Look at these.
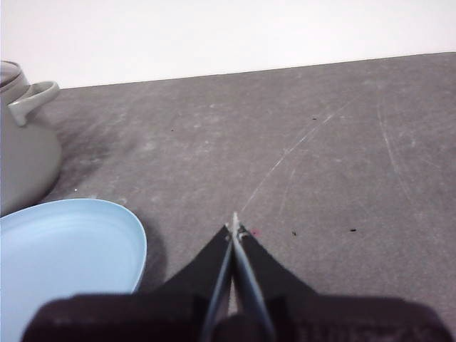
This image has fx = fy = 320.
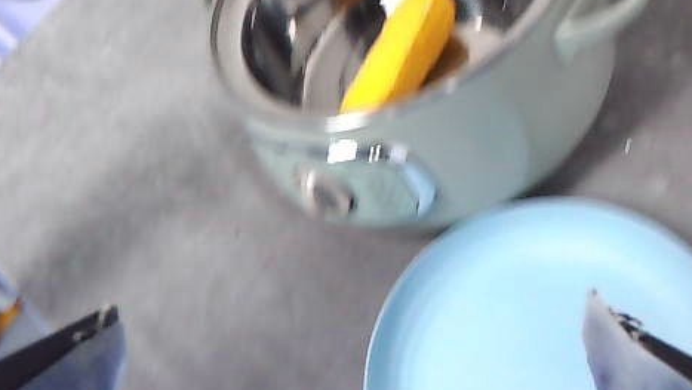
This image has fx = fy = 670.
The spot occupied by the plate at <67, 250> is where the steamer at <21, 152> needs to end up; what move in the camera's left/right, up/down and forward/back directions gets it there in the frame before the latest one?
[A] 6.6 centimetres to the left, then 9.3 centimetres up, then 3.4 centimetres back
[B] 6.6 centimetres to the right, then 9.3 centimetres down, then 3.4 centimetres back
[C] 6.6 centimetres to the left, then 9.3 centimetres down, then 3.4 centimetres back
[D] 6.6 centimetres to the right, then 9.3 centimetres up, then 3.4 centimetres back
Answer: [B]
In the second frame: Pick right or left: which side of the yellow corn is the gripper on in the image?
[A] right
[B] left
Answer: [B]
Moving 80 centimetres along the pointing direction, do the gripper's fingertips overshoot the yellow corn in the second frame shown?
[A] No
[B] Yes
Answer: [B]
